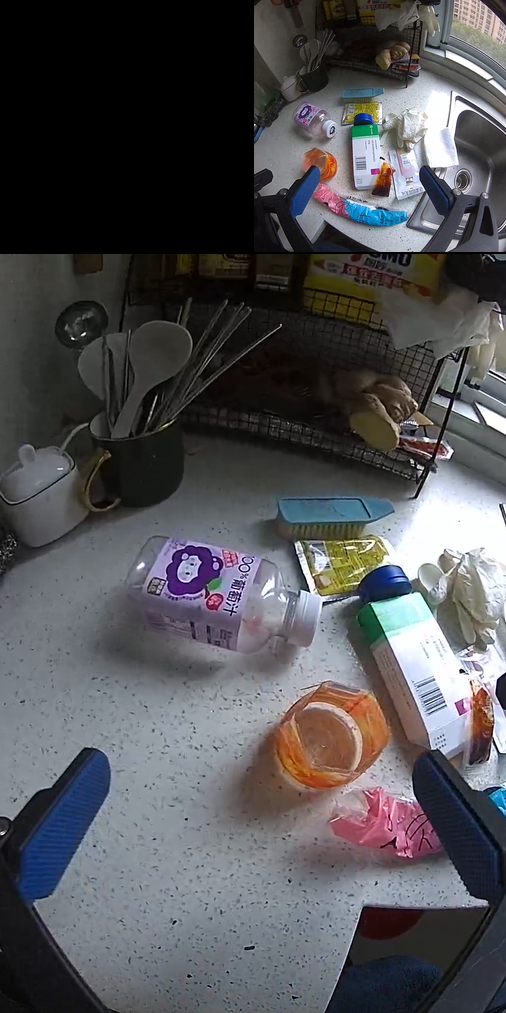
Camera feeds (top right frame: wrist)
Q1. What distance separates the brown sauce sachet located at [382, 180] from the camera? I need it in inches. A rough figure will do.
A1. 8 inches

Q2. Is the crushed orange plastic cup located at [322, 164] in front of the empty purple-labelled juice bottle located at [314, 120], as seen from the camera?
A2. yes

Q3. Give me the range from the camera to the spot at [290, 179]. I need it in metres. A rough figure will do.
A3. 0.21 metres

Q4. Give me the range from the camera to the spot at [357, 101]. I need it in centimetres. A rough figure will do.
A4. 31 centimetres

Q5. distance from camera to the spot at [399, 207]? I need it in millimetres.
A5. 187 millimetres

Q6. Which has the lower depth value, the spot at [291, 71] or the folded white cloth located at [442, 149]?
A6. the folded white cloth located at [442, 149]

